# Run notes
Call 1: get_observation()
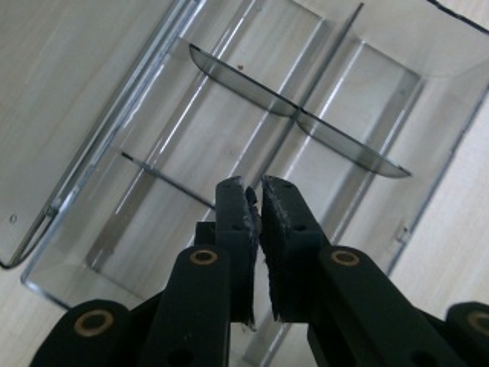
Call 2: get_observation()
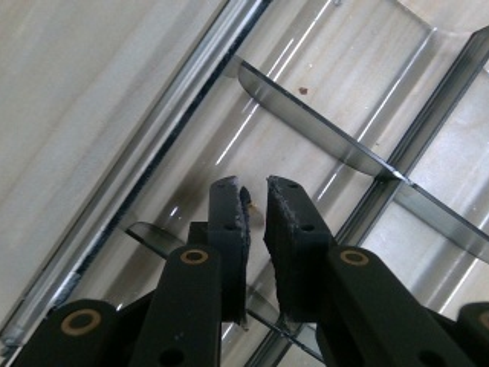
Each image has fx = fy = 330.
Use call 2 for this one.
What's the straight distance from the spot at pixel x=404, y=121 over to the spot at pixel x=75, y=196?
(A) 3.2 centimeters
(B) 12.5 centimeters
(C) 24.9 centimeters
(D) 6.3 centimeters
(B)
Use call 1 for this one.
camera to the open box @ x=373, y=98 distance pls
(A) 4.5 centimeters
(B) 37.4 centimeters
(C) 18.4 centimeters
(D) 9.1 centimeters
(C)
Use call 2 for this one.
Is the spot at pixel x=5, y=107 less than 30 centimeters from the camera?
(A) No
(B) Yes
(B)
